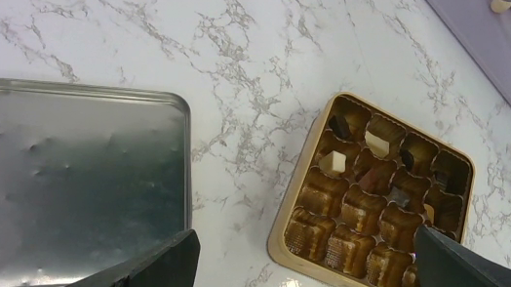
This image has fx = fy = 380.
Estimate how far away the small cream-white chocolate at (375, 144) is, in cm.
42.4
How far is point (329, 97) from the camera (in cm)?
45.1
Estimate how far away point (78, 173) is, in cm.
34.0
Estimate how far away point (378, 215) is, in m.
0.39
